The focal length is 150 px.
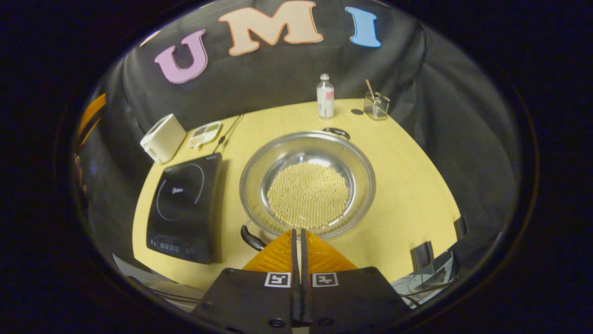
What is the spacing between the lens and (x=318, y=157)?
1.261 feet

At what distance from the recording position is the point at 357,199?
0.28 metres

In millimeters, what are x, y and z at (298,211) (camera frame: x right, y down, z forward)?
(1, 101, 315)

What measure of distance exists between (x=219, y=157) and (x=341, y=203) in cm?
36.4

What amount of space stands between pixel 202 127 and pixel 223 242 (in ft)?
2.04

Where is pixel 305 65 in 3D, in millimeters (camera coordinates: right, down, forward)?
(33, -495, 471)

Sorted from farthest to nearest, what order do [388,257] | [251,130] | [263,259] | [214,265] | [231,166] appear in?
1. [251,130]
2. [231,166]
3. [214,265]
4. [388,257]
5. [263,259]

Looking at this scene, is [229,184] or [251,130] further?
[251,130]

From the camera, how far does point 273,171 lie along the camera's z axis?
0.39 m

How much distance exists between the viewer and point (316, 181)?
35.8 centimetres

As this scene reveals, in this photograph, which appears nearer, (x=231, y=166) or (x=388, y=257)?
(x=388, y=257)

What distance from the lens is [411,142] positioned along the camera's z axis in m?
0.40

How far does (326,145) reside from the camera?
0.36 meters

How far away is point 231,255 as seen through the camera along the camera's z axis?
0.26 m

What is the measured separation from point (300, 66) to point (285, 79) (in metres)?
0.10

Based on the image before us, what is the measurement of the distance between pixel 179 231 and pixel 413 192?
1.953ft

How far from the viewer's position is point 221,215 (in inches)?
13.26
